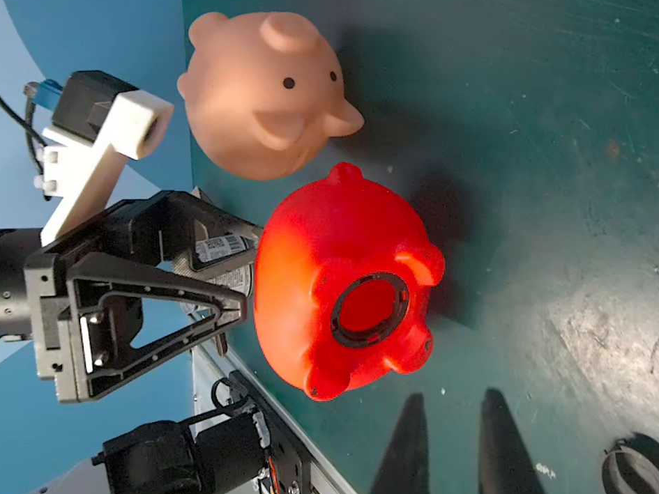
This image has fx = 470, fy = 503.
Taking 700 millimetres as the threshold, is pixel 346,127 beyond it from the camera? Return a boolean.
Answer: False
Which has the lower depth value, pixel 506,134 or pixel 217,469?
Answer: The nearer one is pixel 506,134.
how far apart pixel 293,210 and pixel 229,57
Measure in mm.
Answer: Straight line: 114 millimetres.
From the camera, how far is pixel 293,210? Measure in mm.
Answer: It's roughly 271 millimetres from the lens.
